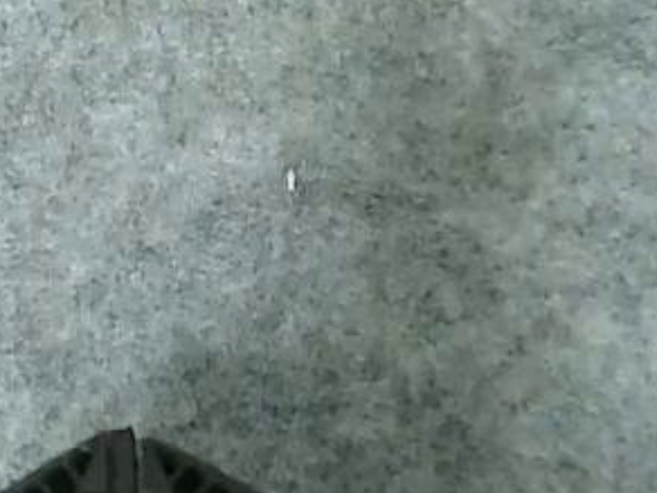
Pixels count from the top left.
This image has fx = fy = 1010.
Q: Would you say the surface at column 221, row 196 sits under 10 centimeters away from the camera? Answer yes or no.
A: No
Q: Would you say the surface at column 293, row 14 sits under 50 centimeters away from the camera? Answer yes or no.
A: Yes
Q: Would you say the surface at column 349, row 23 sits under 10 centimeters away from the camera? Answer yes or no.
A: No
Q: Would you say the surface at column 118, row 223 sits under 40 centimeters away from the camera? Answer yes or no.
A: Yes
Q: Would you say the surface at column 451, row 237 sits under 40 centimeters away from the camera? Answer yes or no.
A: Yes
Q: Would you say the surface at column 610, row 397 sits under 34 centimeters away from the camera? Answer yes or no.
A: Yes
